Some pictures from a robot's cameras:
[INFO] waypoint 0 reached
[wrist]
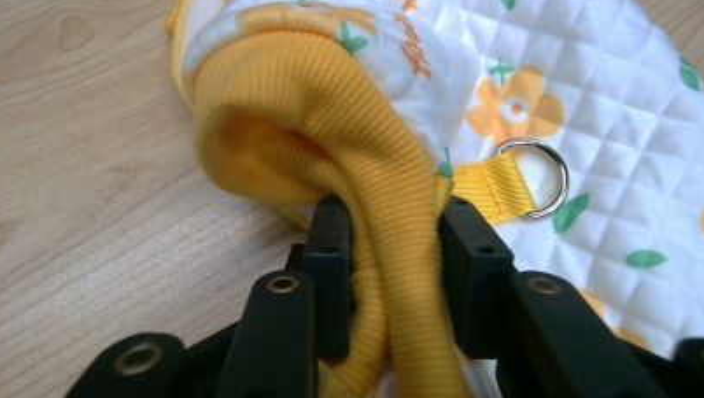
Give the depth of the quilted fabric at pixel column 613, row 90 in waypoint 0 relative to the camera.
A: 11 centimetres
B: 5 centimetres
A
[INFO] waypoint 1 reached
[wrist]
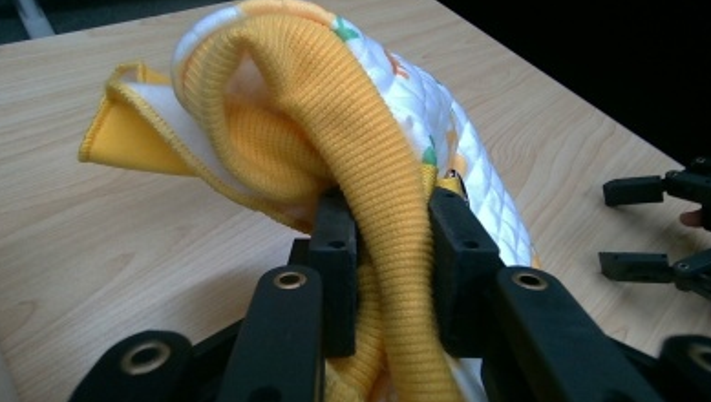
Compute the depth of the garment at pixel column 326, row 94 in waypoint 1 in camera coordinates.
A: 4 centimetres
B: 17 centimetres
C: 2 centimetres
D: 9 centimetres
D
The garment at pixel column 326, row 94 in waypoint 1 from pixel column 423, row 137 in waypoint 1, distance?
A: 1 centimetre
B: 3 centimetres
B
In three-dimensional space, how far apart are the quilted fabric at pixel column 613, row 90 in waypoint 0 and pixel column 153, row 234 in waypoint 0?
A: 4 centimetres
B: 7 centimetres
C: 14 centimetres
C
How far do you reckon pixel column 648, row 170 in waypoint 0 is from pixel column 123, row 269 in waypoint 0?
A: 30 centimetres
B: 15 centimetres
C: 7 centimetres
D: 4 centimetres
B
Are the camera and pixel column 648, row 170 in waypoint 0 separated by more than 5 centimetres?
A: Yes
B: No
A
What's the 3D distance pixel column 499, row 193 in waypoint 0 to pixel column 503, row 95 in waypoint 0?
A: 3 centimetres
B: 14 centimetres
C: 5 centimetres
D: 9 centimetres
A
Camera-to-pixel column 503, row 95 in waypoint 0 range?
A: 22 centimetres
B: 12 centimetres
B
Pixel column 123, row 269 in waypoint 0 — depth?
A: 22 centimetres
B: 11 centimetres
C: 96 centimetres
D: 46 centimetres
B
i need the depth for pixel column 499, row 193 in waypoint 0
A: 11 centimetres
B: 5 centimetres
A
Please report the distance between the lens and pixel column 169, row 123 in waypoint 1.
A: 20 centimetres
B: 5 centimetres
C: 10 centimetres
C
